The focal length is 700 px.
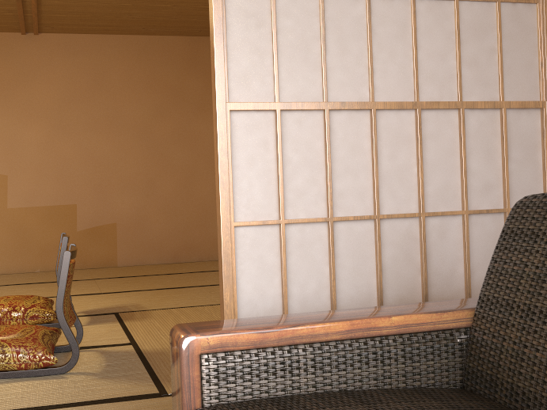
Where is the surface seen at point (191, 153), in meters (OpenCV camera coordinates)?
(-0.90, -0.57, 7.72)

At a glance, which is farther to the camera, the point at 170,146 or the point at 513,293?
the point at 170,146

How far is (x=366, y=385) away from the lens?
4.61 ft

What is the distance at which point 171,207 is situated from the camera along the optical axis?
766 centimetres

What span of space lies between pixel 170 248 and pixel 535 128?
4.87 m

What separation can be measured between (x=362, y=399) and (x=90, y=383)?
1.92 meters

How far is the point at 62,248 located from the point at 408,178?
7.18 ft

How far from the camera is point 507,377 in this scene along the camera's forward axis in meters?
1.31

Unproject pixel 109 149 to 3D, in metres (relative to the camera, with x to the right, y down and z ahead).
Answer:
(-1.76, -0.60, 7.44)

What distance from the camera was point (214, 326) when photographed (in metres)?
1.36

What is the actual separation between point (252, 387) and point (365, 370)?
0.76 feet

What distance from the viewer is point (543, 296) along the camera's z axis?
50.1 inches

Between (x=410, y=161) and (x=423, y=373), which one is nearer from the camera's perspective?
(x=423, y=373)

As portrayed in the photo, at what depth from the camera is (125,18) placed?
6773 millimetres

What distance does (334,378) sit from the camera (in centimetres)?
138

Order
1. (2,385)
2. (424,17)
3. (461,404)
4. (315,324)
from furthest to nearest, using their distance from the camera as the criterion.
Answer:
(424,17) > (2,385) > (315,324) > (461,404)

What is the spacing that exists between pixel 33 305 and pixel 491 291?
3.32 meters

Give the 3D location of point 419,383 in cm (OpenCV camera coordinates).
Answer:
(29, 36, 144)

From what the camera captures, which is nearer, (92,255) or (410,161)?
(410,161)

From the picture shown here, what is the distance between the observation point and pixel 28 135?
7.18 m

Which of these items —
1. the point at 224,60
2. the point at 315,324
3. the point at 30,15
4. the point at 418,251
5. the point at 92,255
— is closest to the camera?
the point at 315,324

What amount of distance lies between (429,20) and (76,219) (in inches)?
199

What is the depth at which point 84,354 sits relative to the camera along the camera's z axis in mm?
3442
